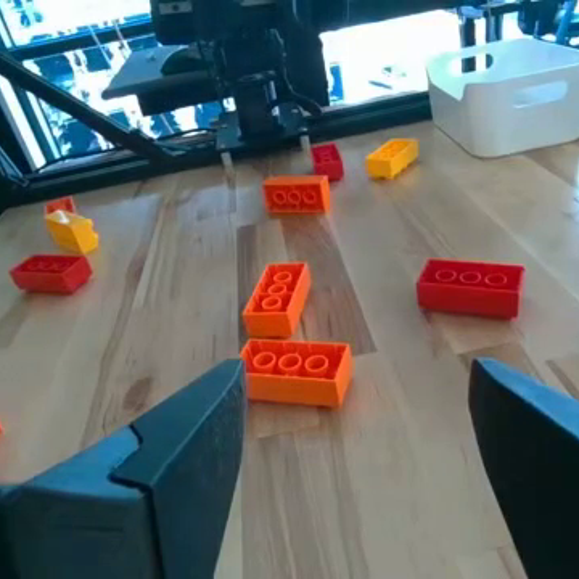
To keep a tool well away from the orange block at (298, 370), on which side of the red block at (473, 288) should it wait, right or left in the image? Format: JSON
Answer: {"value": "right"}
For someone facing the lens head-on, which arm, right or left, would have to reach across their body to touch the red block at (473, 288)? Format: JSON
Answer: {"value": "right"}
